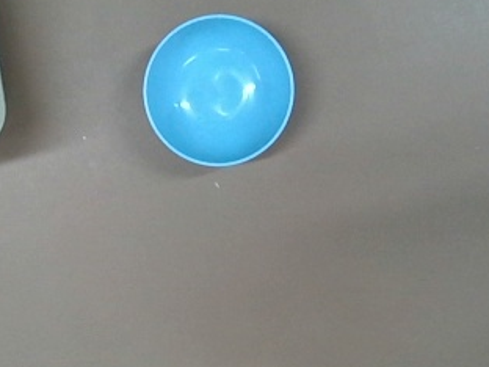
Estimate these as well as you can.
1. how wide would u say the blue bowl @ <220, 79> is
~136 mm.
